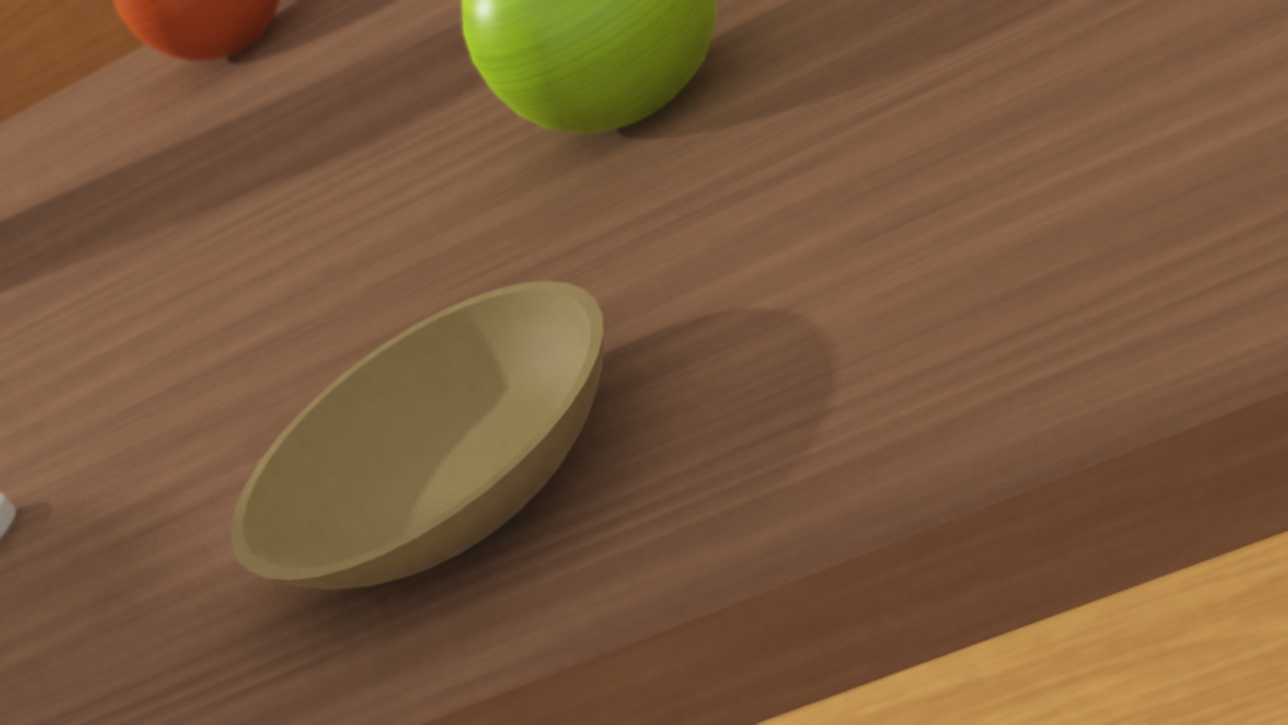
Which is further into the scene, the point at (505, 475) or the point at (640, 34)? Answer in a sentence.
Between the point at (505, 475) and the point at (640, 34), the more distant from the lens is the point at (640, 34).
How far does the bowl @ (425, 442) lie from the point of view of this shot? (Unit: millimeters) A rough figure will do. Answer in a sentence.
From where the picture was taken, the bowl @ (425, 442) is about 472 millimetres away.
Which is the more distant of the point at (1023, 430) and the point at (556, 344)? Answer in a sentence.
In this photo, of the point at (1023, 430) and the point at (556, 344), the more distant one is the point at (556, 344).
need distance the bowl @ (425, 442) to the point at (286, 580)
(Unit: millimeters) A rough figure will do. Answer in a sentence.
Measured point to point, the bowl @ (425, 442) and the point at (286, 580) are 63 millimetres apart.
